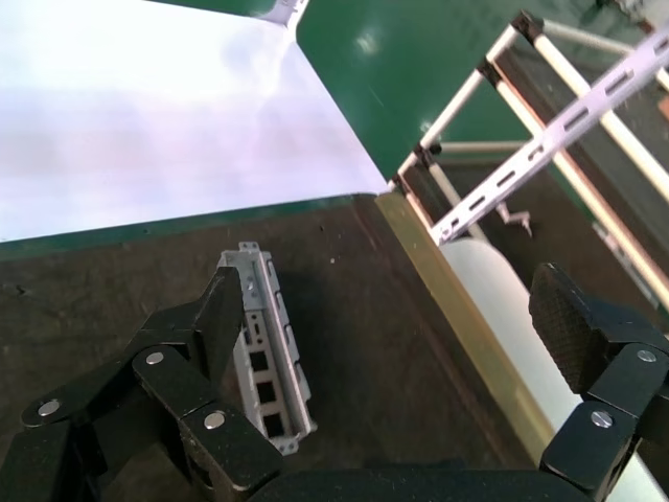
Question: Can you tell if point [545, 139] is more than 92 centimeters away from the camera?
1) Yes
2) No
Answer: 2

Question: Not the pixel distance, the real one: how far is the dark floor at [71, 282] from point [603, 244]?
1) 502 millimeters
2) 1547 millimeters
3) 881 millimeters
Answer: 2

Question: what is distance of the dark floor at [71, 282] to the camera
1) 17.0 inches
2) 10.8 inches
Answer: 2

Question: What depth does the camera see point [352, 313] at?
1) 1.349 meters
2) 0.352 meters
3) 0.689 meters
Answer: 2

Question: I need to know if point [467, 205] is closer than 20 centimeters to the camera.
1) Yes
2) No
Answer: 2

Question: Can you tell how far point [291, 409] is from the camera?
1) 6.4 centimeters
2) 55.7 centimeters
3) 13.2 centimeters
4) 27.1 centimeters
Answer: 4

